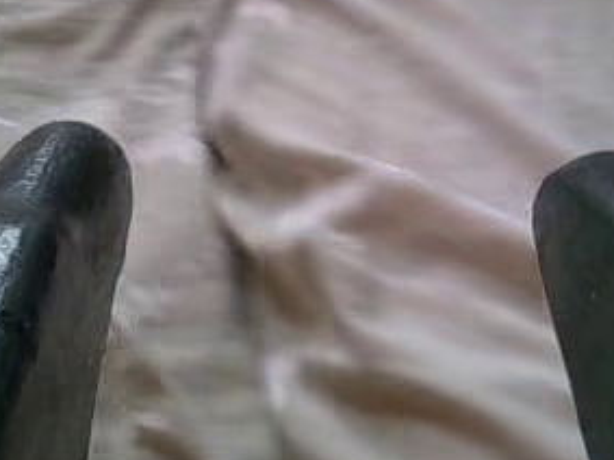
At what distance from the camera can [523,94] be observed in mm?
448

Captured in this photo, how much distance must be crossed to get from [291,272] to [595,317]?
1.020ft

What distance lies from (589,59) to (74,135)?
1.405 feet

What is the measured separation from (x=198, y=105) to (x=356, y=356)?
25.2 cm

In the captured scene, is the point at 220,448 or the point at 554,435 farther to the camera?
the point at 220,448

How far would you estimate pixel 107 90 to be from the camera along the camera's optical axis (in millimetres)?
562

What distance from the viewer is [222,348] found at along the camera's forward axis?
1.448 feet

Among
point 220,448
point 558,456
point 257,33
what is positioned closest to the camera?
point 558,456

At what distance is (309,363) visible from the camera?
384mm

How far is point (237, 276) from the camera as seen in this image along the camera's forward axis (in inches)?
18.50

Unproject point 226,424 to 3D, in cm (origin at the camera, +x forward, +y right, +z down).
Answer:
(41.6, -3.8, 8.9)

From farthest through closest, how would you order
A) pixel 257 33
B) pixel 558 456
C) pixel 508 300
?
pixel 257 33
pixel 508 300
pixel 558 456

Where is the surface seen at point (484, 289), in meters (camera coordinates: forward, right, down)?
(0.363, 0.072, 0.024)

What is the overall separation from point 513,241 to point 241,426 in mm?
152

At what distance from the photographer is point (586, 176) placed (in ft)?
0.32

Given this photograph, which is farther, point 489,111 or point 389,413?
point 489,111

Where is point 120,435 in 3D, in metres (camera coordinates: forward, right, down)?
(0.407, -0.086, 0.093)

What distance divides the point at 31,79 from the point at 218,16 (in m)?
0.13

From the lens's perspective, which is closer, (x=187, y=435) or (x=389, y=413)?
(x=389, y=413)

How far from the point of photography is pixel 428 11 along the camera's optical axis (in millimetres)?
487

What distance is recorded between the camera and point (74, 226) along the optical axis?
0.08 m

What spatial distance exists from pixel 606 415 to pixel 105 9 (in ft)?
1.89

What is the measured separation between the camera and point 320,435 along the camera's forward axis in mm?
364
